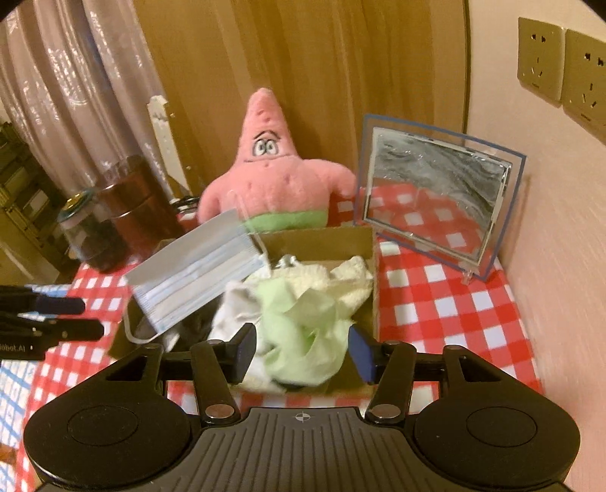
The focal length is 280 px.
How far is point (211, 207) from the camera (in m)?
0.406
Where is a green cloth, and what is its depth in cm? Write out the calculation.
Location: (306, 330)
Edges: (288, 382), (307, 289)
Size in the image = √((307 − 288)² + (382 − 289)²) = 95 px
Actual size ≈ 8.8 cm
Depth = focal length × actual size / size in the image = 280 × 8.8 / 95 = 25.9 cm
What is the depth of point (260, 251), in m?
0.401
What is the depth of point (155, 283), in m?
0.323
